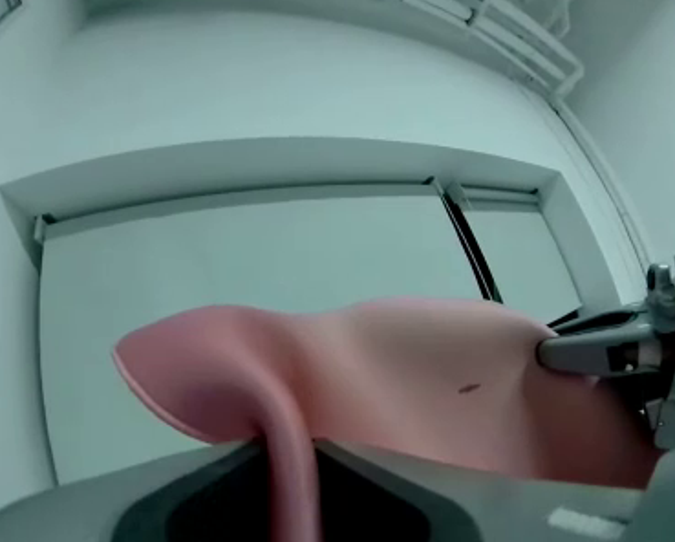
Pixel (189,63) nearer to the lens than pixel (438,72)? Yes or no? yes
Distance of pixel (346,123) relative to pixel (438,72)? approx. 82.7 cm
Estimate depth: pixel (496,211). approx. 121.8 cm
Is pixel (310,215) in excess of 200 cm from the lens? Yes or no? no
